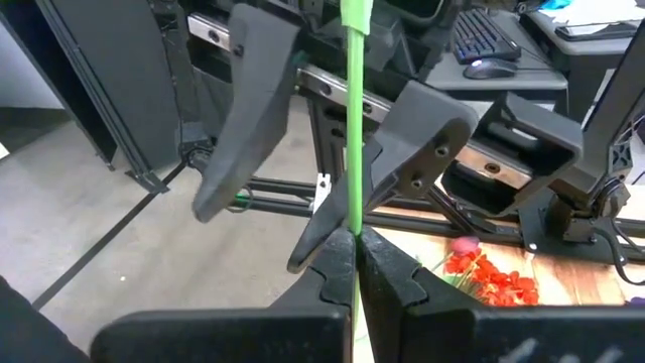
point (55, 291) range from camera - 156 centimetres.
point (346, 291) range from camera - 6 centimetres.
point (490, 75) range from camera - 84 centimetres.
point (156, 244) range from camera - 174 centimetres.
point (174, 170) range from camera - 225 centimetres.
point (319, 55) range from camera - 14 centimetres.
